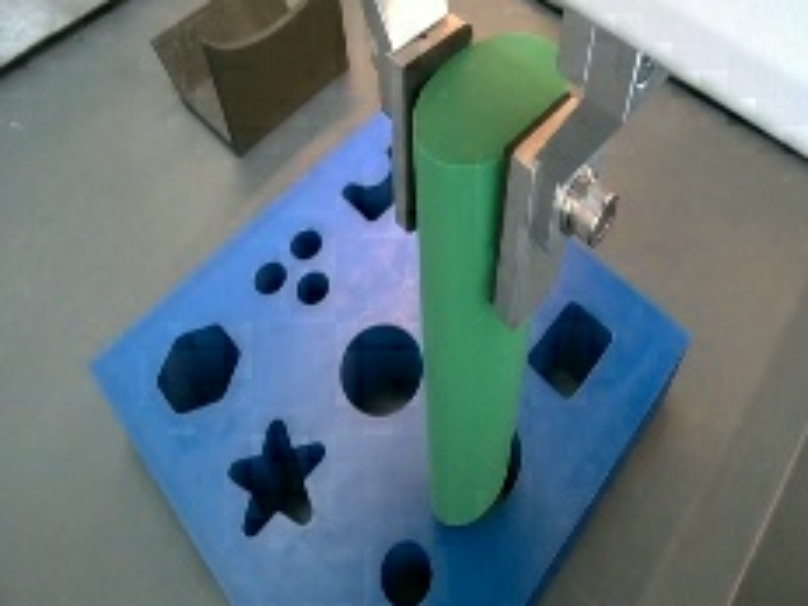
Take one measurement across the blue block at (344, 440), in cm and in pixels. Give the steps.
Actual size ≈ 23.4 cm
Edges: (153, 314), (547, 574)
Apparent size = √((547 − 153)² + (574 − 314)²) = 472 px
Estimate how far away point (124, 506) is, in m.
0.31
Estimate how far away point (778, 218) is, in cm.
39.3
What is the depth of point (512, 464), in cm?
28.1
